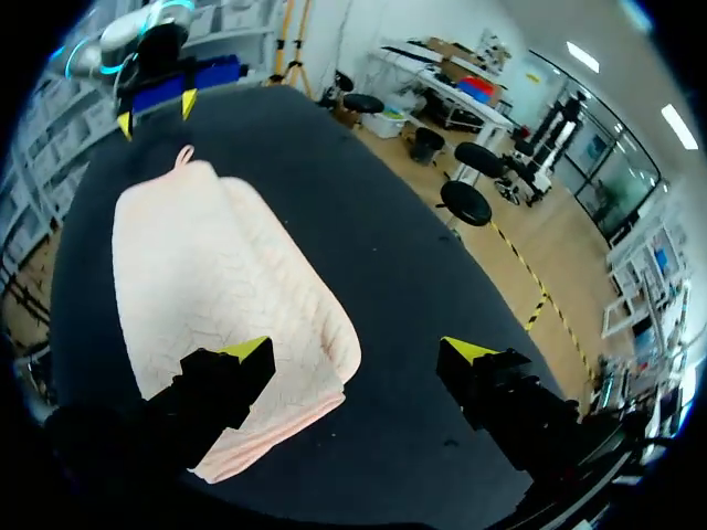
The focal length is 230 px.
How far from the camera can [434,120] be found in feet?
7.646

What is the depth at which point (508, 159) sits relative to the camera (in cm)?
186.3

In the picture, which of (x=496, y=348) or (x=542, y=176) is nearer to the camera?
(x=496, y=348)

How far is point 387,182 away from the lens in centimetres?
36.1

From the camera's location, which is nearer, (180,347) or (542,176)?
(180,347)

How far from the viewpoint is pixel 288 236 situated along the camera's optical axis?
265 millimetres

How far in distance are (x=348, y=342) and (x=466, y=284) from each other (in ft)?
0.574

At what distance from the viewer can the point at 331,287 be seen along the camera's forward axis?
0.247 m

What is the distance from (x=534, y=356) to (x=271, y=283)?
353 mm

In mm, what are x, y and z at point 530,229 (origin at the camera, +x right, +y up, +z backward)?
(1561, 311, -1682)

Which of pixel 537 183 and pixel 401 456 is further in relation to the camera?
pixel 537 183

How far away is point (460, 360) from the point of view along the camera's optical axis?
0.083 meters

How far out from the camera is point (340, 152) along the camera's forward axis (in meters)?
0.384

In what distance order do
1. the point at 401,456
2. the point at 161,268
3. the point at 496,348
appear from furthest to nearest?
the point at 496,348 → the point at 161,268 → the point at 401,456

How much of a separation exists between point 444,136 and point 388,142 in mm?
877

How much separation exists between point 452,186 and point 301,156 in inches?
38.28

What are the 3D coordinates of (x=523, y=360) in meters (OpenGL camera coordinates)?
(0.060, -0.035, -0.064)

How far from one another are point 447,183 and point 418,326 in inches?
41.91

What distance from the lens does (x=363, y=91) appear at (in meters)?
1.969

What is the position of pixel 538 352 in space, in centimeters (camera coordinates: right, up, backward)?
(25.9, -12.9, -24.3)

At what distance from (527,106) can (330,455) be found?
4904mm

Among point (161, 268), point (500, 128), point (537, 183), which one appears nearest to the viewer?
point (161, 268)

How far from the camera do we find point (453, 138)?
2.261 meters
